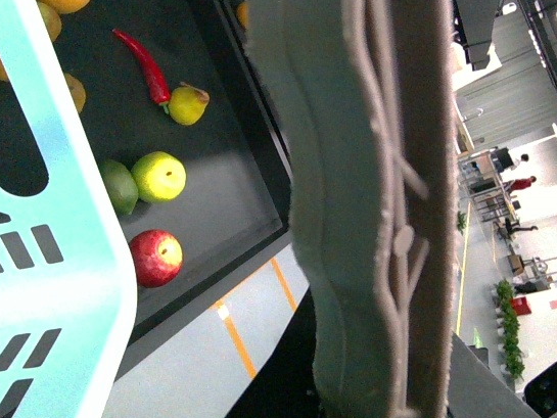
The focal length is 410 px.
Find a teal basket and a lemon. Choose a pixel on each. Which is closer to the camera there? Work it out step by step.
Teal basket: at (63, 274), depth ≈ 21.1 cm
Lemon: at (188, 103), depth ≈ 72.1 cm
Compare the depths: 21.1 < 72.1
Closer: teal basket
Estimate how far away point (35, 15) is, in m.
0.179
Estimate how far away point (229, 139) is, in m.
0.885
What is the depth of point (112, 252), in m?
0.208
